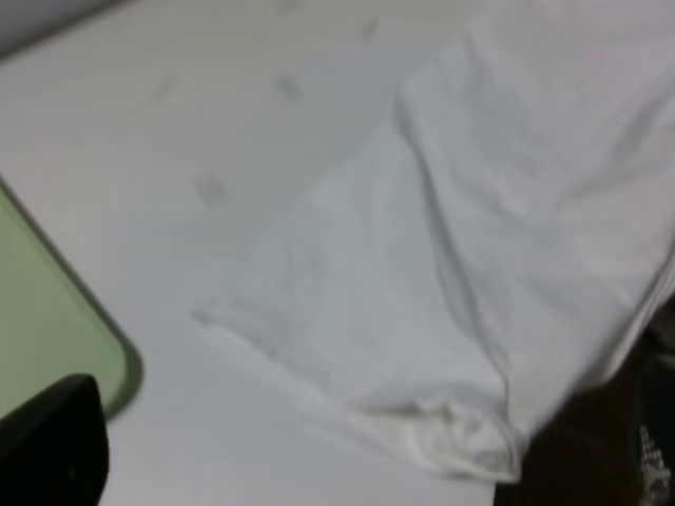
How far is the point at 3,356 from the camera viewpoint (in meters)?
0.395

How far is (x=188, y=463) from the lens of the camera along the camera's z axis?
1.112 ft

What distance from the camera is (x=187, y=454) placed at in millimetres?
341

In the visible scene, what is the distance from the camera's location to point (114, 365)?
0.381m

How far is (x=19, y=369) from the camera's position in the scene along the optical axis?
0.390m

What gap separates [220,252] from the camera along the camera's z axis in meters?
0.411
